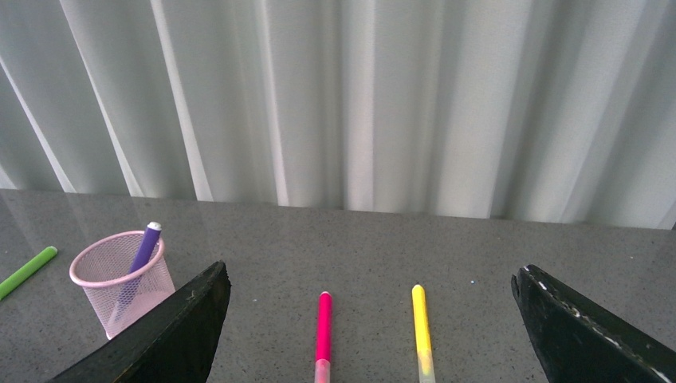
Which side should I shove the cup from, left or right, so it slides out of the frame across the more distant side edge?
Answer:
Left.
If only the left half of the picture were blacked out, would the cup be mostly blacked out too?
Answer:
Yes.
